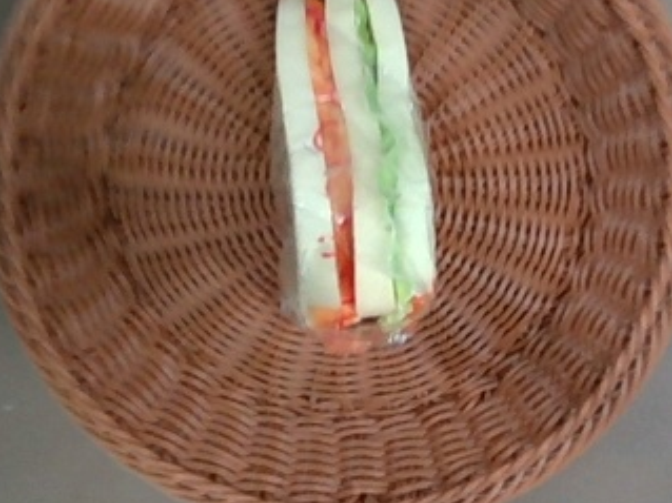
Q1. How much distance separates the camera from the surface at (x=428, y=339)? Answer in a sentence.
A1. I'd estimate 380 millimetres.

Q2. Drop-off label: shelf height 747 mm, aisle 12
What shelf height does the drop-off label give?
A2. The label gives a shelf height of 747 mm.

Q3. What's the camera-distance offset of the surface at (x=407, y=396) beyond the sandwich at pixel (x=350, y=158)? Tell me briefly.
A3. 106 millimetres behind.

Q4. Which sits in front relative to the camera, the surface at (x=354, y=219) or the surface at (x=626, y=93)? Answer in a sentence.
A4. The surface at (x=354, y=219) is closer to the camera.

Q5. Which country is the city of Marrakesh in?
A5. Morocco

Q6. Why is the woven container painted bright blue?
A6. It isn't blue; it's reddish-brown.

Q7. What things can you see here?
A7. I can see a wrapped sandwich in a brown wicker basket on a grey surface.

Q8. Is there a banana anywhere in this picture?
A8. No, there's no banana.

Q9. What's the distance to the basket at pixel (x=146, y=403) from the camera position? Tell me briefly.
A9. Close to 371 millimetres.

